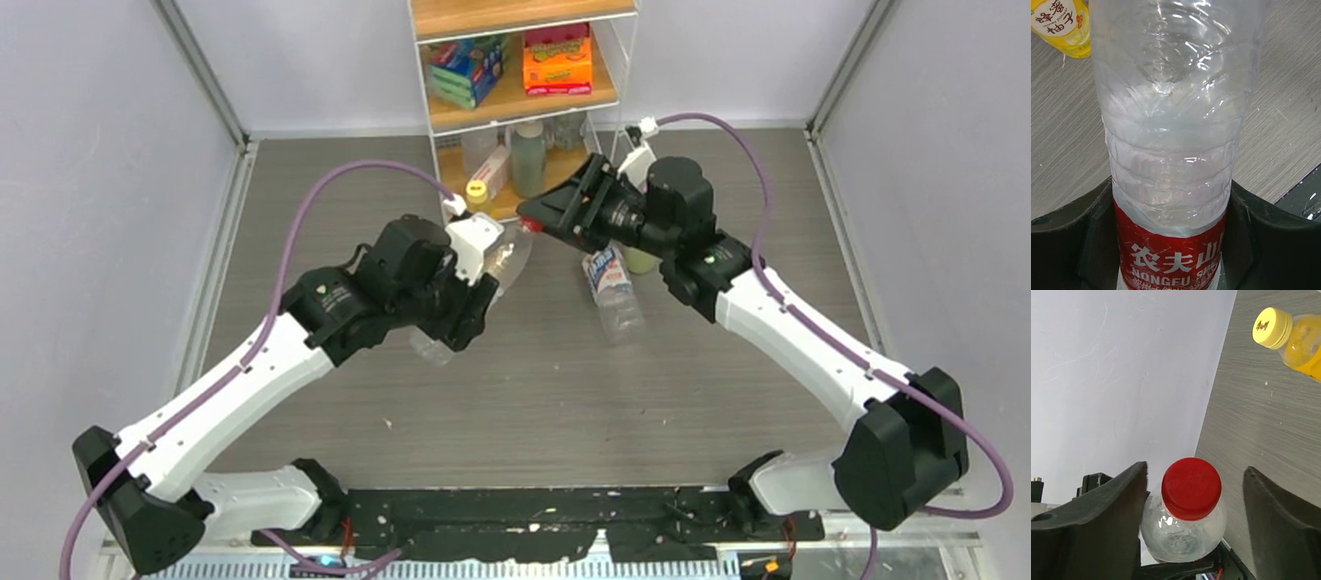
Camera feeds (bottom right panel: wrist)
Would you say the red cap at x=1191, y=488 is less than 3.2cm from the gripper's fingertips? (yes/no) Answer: yes
